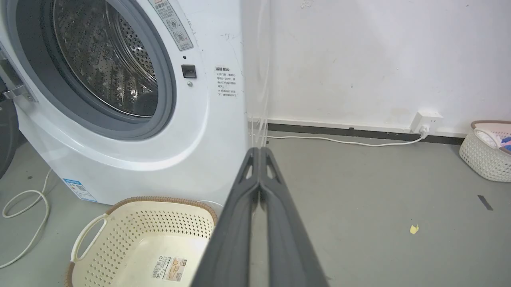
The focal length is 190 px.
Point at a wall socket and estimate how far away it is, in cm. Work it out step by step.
Pixel: (430, 118)
Endpoints: (412, 121), (441, 123)
Apparent size = √((441 − 412)² + (123 − 121)²) = 29 px
Actual size ≈ 11.6 cm
Distance from the camera = focal length × actual size / apparent size = 190 × 11.6 / 29 = 76.0 cm
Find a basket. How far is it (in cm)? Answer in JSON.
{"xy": [144, 251], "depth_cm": 54.2}
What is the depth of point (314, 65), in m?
0.769
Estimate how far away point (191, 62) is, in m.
0.315
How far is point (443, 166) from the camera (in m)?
0.778
